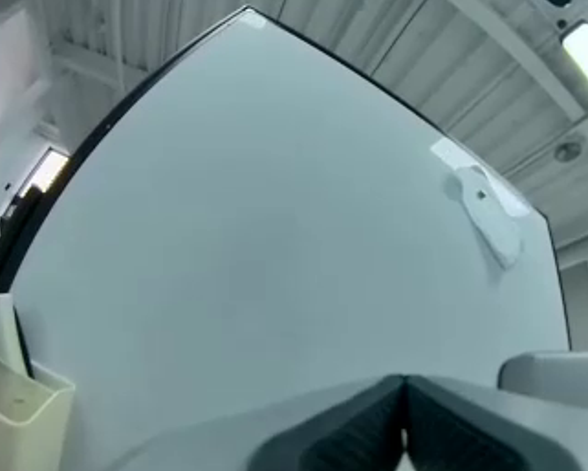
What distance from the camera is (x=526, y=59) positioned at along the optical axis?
94.5 centimetres

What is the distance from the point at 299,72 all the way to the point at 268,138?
0.20 meters

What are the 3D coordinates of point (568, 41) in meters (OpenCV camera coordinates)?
(1.149, -0.943, 0.686)

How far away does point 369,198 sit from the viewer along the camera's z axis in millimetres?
443

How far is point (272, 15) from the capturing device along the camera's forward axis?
4.849 feet

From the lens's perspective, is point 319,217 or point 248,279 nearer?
point 248,279

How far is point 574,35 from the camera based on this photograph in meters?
0.65

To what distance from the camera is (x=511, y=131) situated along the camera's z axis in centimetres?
145.2

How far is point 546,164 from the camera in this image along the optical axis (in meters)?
1.51

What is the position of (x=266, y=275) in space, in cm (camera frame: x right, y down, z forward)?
(-3.3, 4.8, 33.9)

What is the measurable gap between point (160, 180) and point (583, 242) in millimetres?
3398

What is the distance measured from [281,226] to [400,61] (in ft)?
5.27

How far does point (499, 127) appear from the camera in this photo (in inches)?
58.37

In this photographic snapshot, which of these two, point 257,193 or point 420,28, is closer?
point 257,193

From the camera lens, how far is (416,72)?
143.9 centimetres

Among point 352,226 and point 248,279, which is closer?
point 248,279

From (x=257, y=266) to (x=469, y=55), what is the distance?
171.1cm

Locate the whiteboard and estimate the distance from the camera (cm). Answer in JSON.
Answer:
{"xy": [294, 233], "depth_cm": 37.4}
